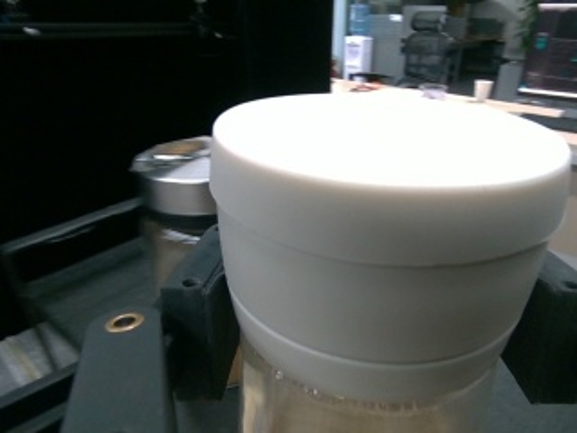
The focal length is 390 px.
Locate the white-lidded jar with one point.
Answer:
(390, 244)

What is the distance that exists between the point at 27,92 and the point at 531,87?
1861mm

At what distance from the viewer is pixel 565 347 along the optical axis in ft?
0.235

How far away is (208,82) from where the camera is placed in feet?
4.564

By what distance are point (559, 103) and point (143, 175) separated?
1970mm

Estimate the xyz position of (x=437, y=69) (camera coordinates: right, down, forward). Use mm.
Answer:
(1147, -1134, 2921)

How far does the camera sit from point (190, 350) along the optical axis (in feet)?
0.257

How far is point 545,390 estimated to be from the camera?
0.246 feet

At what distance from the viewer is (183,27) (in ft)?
4.201

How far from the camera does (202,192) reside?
0.643ft

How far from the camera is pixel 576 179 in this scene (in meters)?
1.279

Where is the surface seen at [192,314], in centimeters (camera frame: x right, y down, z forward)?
(-1.8, 1.9, 7.6)

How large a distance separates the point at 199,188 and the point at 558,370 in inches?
6.37

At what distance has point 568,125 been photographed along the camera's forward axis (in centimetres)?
140.8
